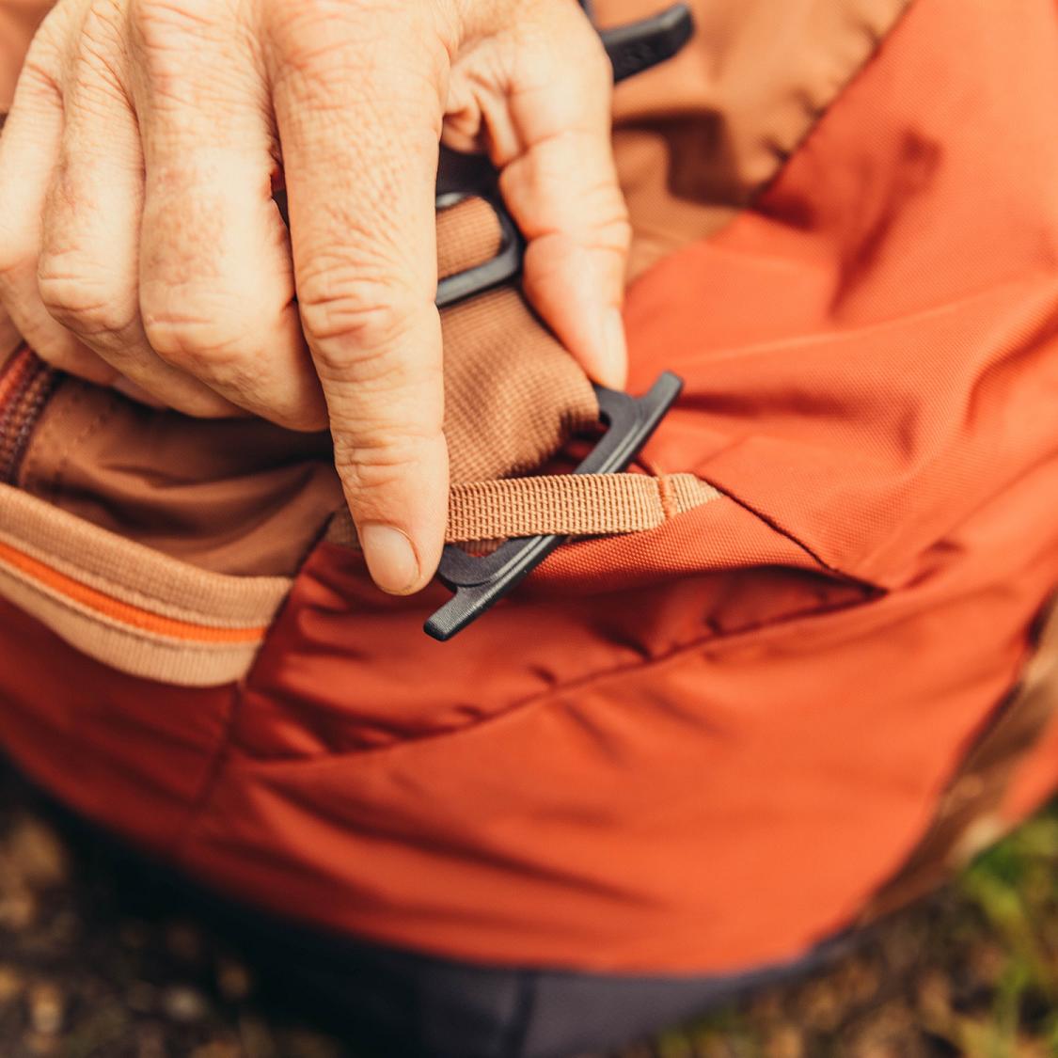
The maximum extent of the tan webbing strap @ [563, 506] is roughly 5.5 centimetres.
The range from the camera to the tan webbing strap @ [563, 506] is 22.0 centimetres.
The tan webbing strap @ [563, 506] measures 0.8 centimetres across.
